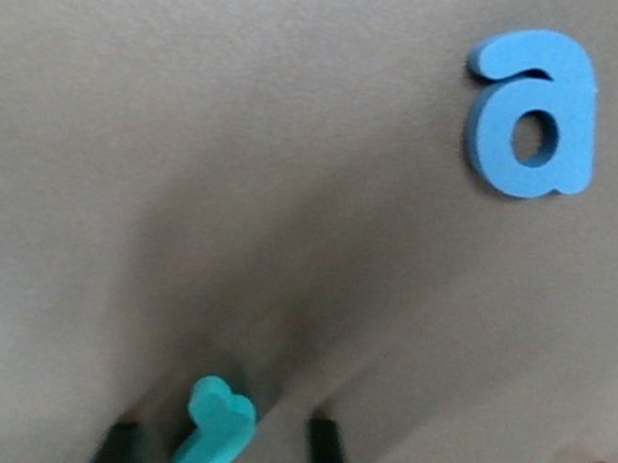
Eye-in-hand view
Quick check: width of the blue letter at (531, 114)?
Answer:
0.025 meters
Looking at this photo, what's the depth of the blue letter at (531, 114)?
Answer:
0.141 meters
